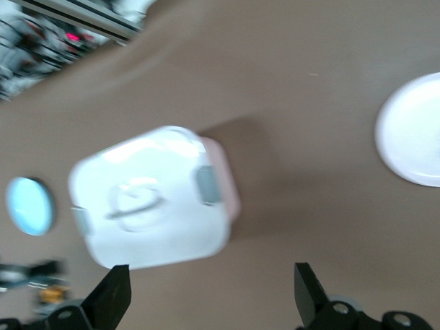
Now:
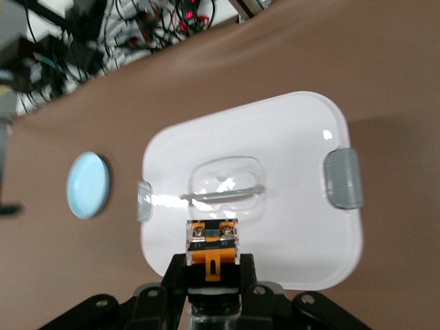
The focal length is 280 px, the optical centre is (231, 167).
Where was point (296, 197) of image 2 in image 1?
[183, 202]
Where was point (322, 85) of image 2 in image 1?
[198, 95]
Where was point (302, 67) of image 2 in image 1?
[181, 81]
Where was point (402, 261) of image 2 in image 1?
[272, 214]
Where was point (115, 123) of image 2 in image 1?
[37, 146]
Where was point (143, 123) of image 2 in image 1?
[63, 142]
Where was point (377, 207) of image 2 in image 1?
[252, 182]
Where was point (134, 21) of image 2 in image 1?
[19, 45]
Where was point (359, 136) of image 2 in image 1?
[231, 132]
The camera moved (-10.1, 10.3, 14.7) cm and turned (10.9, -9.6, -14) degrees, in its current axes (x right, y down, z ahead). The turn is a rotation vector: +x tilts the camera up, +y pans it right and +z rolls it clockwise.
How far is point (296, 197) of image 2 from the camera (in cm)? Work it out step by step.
Match in image 1: (183, 202)
Lens distortion: small
Without the rotation = (183, 202) rotated by (-10.9, 9.6, 14) degrees = (215, 249)
Disparity in x = 215 - 296 = -81 px
Pixels from centre = 215 - 231 = -16 px
Depth = (focal length * move right - pixels from centre * move ahead) / disparity = (280 * (-10.1) - (-16) * 14.7) / (-81) = (-2828 - (-235.2)) / (-81) = -2592.8 / (-81) = 32.0 cm
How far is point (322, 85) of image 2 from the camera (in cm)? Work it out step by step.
Match in image 1: (198, 95)
Lens distortion: small
Without the rotation = (198, 95) rotated by (-10.9, 9.6, 14) degrees = (256, 149)
Disparity in x = 256 - 322 = -66 px
Pixels from centre = 256 - 231 = 25 px
Depth = (focal length * move right - pixels from centre * move ahead) / disparity = (280 * (-10.1) - 25 * 14.7) / (-66) = (-2828 - 367.5) / (-66) = -3195.5 / (-66) = 48.4 cm
